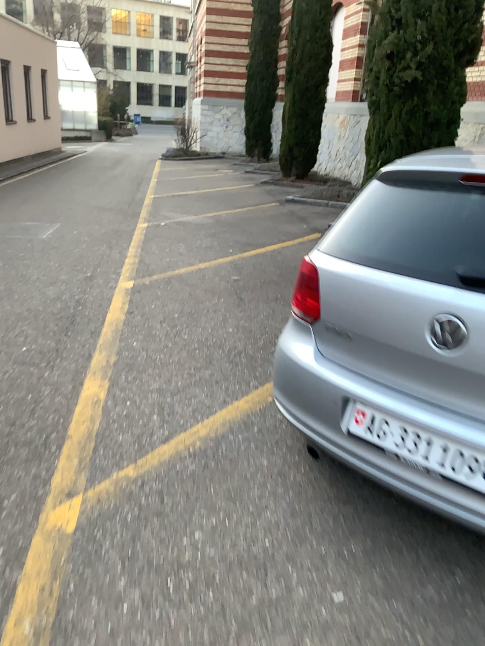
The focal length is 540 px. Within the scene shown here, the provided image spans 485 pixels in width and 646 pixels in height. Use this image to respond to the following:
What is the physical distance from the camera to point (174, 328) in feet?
13.2

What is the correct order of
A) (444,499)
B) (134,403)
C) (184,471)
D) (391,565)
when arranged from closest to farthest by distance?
1. (444,499)
2. (391,565)
3. (184,471)
4. (134,403)

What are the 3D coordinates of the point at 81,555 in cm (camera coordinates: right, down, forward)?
(-58, 86, 193)

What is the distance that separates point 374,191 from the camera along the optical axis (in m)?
2.12

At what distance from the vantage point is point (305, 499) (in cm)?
226

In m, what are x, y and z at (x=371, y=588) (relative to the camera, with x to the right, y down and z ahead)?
(0.44, 0.92, 1.82)

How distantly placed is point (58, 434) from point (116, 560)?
3.03 feet

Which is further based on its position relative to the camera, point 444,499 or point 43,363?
point 43,363

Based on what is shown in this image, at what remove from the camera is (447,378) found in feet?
5.57

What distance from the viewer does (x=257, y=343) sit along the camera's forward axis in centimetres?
379

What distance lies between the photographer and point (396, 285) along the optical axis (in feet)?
5.87

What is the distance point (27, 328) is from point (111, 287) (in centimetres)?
106

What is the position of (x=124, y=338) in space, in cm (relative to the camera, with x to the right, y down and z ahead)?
(-83, 16, 381)

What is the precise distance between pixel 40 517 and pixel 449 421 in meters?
1.55

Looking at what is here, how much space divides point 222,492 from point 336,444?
544 mm

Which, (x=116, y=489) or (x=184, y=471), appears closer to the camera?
(x=116, y=489)

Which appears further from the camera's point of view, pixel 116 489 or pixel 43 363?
pixel 43 363

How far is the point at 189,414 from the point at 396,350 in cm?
134

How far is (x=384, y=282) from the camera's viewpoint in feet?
5.97

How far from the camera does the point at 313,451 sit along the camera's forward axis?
8.46 feet

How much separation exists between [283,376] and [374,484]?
0.69 meters

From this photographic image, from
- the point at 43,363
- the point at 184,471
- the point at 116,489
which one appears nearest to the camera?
the point at 116,489

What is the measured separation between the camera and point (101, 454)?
2506 millimetres
